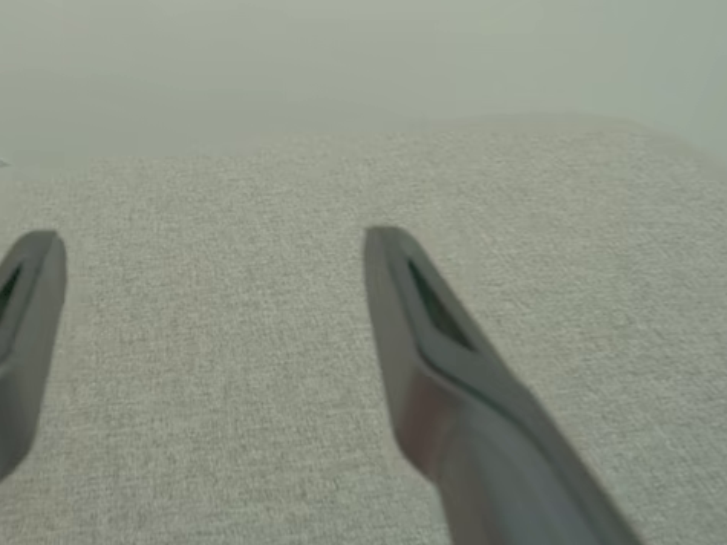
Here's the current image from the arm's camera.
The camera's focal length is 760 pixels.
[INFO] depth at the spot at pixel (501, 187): 41.7 cm
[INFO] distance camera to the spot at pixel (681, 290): 35.2 cm
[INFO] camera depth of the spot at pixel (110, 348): 28.3 cm
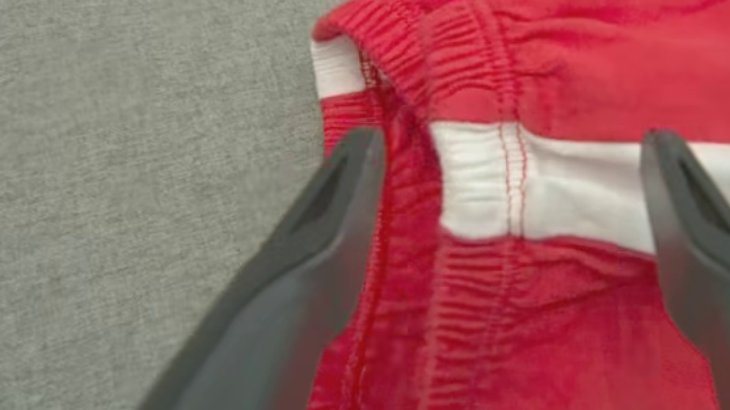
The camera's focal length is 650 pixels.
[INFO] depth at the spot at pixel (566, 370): 12.9 cm
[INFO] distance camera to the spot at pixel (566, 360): 13.0 cm
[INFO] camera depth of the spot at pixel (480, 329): 12.0 cm
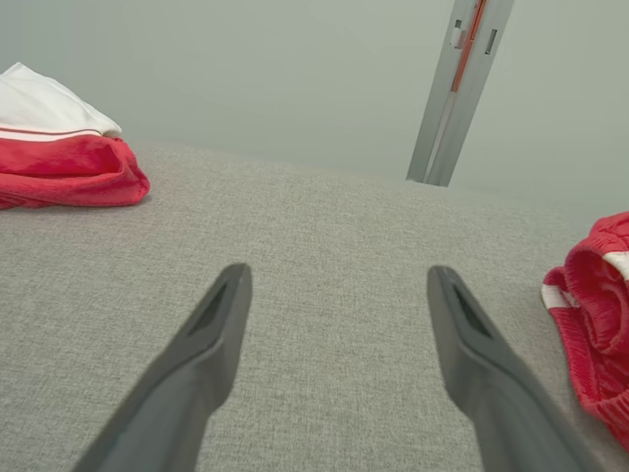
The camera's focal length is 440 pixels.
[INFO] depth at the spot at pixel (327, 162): 77.7 cm
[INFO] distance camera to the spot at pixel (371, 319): 25.8 cm
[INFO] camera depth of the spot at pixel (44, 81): 39.3 cm
